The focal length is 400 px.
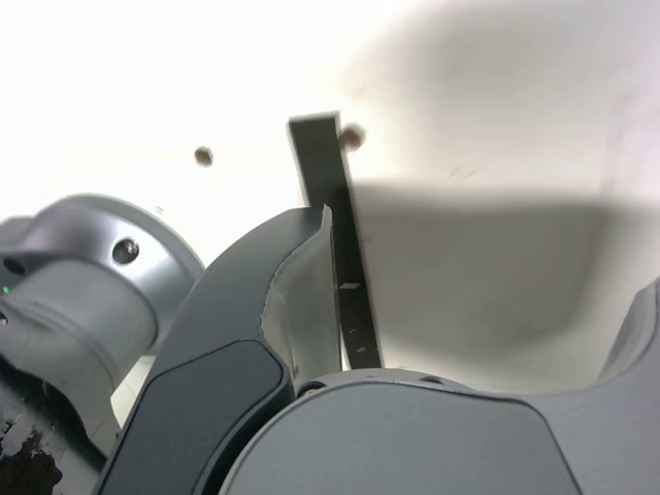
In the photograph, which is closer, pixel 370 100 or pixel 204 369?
pixel 204 369

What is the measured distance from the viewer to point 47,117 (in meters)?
0.176

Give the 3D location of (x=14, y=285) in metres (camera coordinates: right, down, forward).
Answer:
(-0.153, 0.018, 0.195)

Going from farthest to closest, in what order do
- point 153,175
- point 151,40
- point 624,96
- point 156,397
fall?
point 153,175, point 151,40, point 624,96, point 156,397

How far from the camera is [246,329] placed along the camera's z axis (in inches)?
3.02

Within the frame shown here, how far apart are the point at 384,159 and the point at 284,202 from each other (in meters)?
0.048

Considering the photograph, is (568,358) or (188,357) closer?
(188,357)

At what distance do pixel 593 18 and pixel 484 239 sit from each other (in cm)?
8.0

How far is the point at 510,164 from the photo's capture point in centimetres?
14.4

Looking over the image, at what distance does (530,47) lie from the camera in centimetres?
12.2

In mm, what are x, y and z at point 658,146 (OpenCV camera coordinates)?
(108, -33, 130)

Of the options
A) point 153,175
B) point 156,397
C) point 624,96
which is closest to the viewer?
point 156,397

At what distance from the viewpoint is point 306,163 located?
161 mm

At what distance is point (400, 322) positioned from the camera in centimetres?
19.9

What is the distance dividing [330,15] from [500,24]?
5.3 centimetres

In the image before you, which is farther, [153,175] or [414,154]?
[153,175]

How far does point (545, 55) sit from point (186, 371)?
13.3cm

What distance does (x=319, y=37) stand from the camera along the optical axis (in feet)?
0.439

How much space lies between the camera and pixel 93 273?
18.5 cm

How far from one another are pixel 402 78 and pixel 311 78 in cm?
3.2

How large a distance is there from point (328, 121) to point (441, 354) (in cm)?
13.0

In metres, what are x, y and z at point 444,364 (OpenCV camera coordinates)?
(0.062, 0.061, 0.210)

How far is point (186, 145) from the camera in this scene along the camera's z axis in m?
0.169
